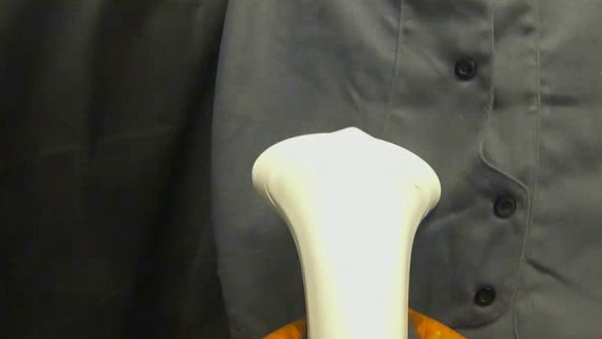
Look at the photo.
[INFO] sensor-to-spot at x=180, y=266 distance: 91.8 centimetres.
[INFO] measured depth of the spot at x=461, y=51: 21.2 centimetres.
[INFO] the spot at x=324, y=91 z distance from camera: 26.4 centimetres.
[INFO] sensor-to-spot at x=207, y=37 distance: 89.3 centimetres.
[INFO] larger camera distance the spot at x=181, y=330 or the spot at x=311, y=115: The spot at x=181, y=330.
